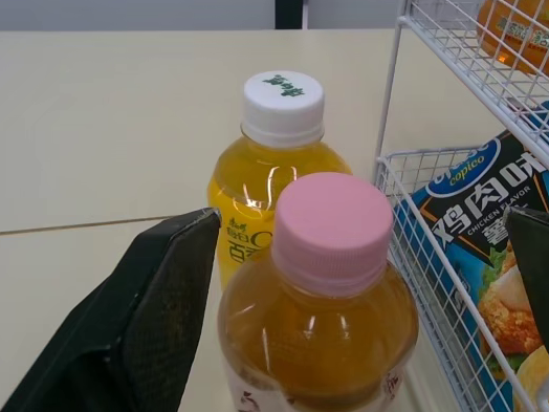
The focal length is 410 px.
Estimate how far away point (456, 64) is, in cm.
18.7
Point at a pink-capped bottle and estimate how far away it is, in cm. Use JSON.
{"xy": [325, 328], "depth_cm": 10.5}
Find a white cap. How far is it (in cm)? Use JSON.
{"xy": [283, 110], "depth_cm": 14.0}
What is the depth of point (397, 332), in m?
0.114
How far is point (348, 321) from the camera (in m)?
0.106
